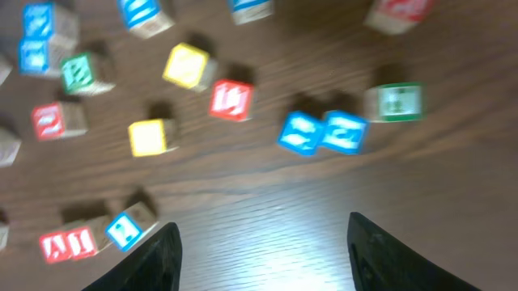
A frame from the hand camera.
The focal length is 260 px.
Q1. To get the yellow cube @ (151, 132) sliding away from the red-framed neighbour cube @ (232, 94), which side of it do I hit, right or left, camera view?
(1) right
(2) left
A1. (1) right

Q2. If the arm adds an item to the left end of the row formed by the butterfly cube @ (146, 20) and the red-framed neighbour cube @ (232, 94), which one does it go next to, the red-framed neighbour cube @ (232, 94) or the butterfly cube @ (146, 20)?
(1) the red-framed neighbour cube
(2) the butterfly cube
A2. (2) the butterfly cube

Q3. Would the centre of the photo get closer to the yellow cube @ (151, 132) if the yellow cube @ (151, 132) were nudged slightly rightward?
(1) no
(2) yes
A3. (2) yes

